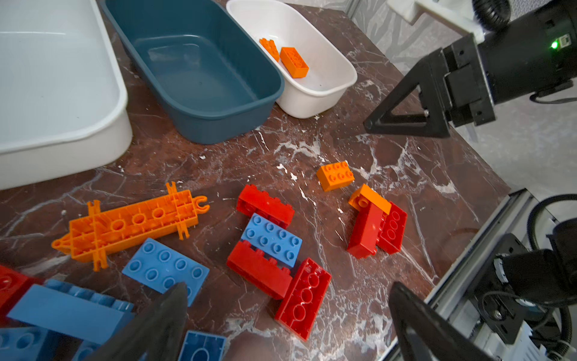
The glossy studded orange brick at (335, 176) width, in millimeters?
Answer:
~35 millimeters
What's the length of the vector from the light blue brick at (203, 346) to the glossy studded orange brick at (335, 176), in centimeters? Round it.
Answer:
~23 centimeters
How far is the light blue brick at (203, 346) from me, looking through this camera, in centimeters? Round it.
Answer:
~16 centimeters
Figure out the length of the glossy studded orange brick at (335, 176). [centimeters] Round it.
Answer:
~5 centimeters
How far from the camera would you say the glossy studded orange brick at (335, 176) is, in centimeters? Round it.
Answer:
~30 centimeters
